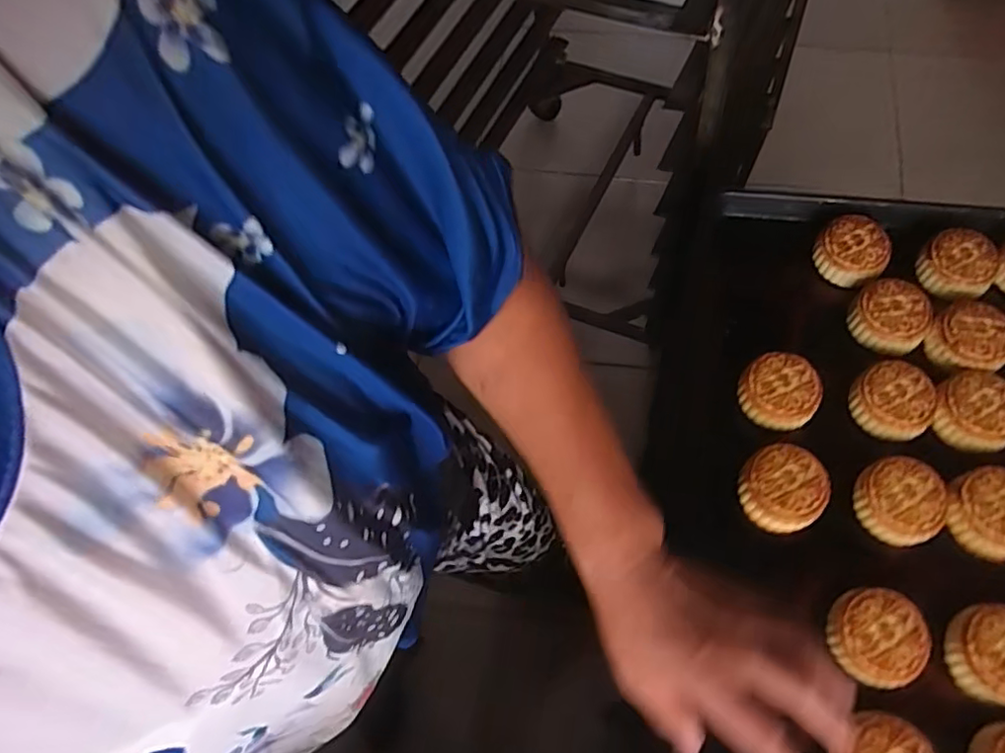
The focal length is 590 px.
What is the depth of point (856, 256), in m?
0.604
